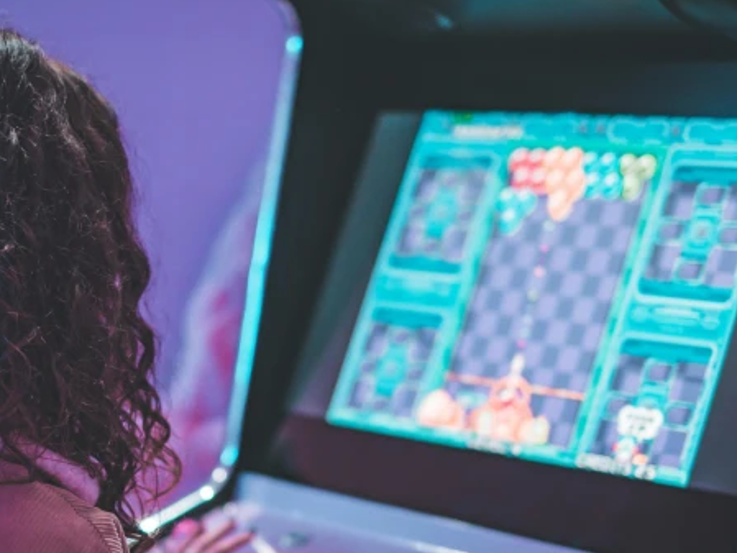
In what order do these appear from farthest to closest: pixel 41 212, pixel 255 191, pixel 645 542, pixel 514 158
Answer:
1. pixel 255 191
2. pixel 514 158
3. pixel 645 542
4. pixel 41 212

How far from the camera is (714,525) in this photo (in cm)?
132

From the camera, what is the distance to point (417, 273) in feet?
5.38

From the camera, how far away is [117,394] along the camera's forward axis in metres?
1.06

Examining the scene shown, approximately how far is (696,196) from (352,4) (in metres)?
0.52

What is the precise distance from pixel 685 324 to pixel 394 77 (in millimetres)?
579

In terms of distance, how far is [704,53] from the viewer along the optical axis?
58.9 inches

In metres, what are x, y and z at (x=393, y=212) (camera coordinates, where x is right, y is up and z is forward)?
(0.03, 0.09, 1.69)

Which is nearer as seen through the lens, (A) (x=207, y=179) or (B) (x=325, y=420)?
(B) (x=325, y=420)

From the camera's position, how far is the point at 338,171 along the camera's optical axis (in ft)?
5.67

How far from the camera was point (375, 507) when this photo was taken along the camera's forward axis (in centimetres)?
156

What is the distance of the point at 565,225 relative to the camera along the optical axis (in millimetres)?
1559

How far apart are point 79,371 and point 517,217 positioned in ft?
2.57

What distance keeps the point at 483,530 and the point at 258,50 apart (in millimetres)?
1118

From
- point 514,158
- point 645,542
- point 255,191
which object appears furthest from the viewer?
point 255,191

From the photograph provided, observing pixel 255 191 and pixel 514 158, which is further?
pixel 255 191

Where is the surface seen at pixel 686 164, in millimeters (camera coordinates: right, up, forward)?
(395, 138, 1493)

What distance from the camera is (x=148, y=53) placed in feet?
7.38

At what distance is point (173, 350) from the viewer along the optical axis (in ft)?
7.69

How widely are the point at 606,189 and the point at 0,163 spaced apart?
2.81 feet

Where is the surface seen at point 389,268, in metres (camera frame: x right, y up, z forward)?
(0.03, 0.01, 1.67)

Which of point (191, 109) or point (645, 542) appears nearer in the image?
point (645, 542)

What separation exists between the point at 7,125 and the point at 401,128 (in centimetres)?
84
